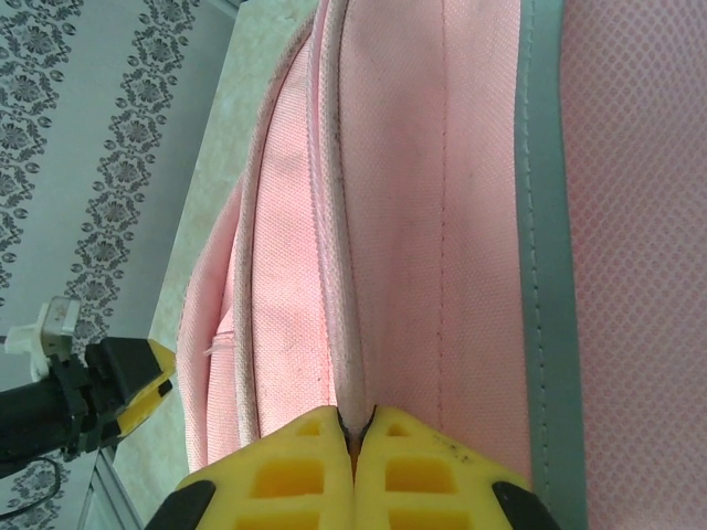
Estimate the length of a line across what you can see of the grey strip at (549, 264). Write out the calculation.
Physical span ≈ 1.1 cm
Endpoints: (521, 266), (571, 264)
Span in the image = √((571 - 521)² + (266 - 264)²) = 50 px
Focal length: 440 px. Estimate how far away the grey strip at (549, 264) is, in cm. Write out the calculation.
Depth = focal length × physical span / span in the image = 440 × 1.1 / 50 = 9.7 cm
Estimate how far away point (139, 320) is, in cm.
68.4
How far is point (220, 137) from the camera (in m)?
0.585
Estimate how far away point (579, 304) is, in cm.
10.6
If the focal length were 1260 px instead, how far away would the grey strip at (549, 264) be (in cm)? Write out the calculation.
Depth = focal length × physical span / span in the image = 1260 × 1.1 / 50 = 27.7 cm
